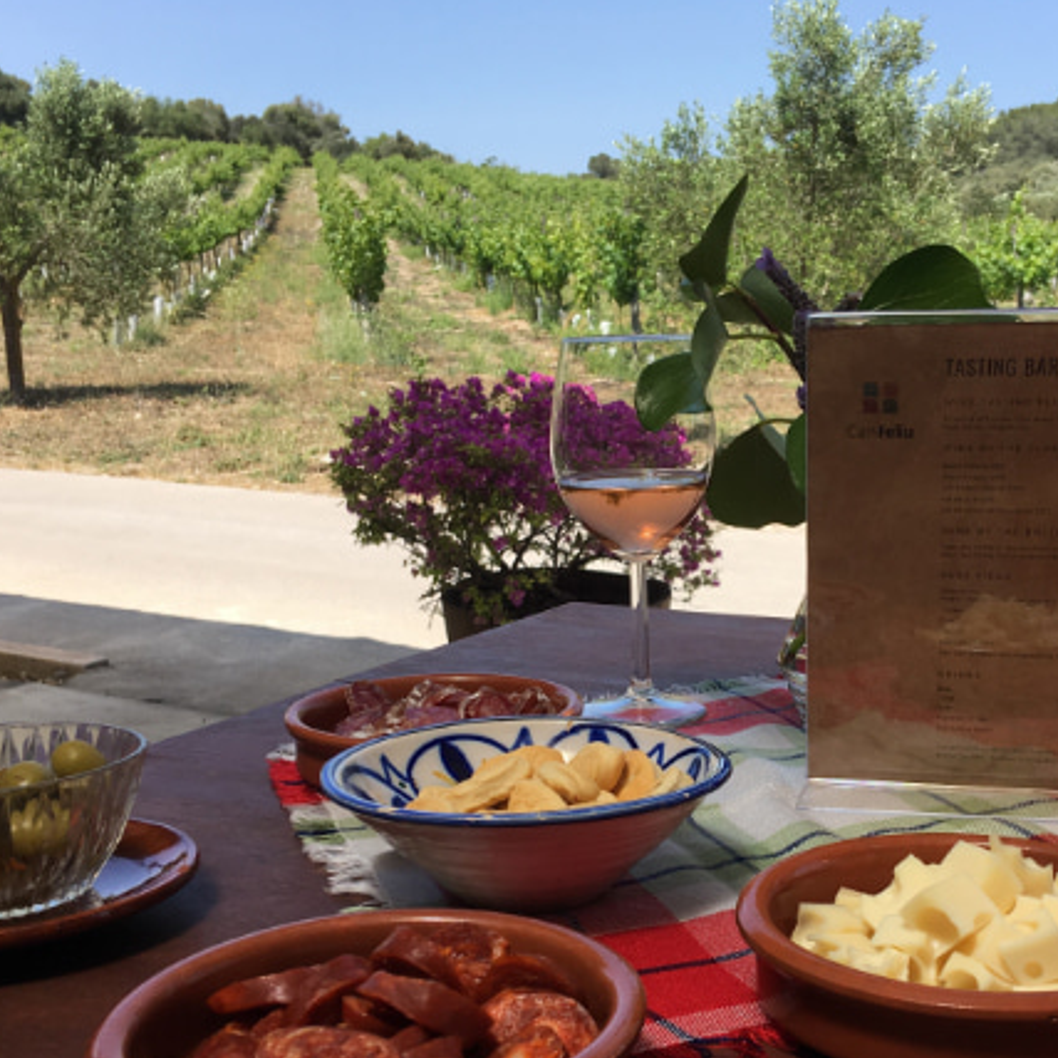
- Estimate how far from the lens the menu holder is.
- 80.5 centimeters
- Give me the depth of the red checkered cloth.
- 83.4 centimeters
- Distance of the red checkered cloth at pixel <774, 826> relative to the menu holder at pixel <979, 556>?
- 13.5 centimeters
